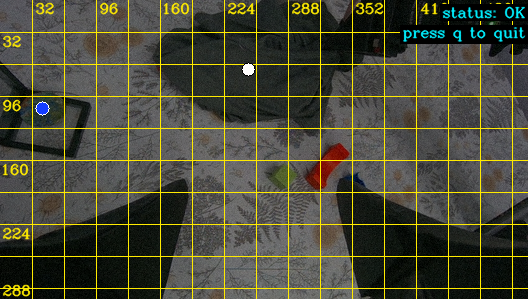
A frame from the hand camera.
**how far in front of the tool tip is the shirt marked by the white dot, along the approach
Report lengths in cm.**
25.0

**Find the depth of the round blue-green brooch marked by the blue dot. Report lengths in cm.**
30.1

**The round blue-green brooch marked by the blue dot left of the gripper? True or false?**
true

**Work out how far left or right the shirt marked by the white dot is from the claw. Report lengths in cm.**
2.2 to the left

